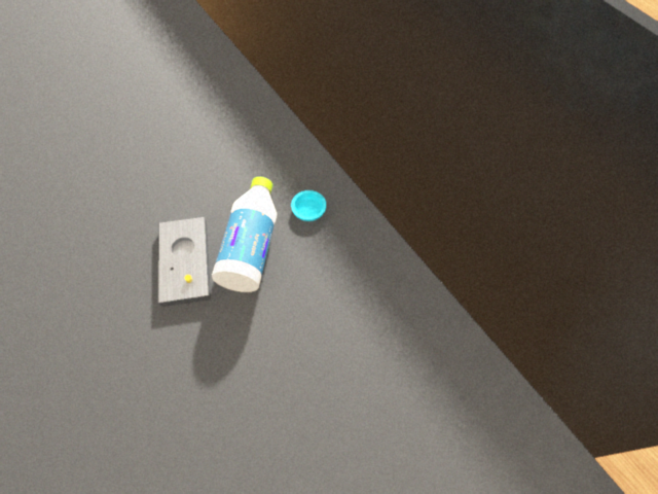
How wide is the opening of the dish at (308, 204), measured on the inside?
1.7 in
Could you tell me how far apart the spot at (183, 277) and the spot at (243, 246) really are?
3.8 in
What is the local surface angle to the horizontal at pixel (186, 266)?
0 degrees
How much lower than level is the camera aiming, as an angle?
61 degrees
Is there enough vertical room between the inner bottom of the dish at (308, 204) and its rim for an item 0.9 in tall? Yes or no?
No
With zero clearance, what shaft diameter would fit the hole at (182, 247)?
1.3 in
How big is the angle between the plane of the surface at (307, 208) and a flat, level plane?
0 degrees
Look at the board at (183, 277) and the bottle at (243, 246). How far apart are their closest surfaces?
0.5 in
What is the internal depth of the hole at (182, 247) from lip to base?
0.3 in
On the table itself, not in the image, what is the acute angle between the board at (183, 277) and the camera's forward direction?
11 degrees
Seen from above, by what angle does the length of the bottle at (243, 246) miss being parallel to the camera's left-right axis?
81 degrees
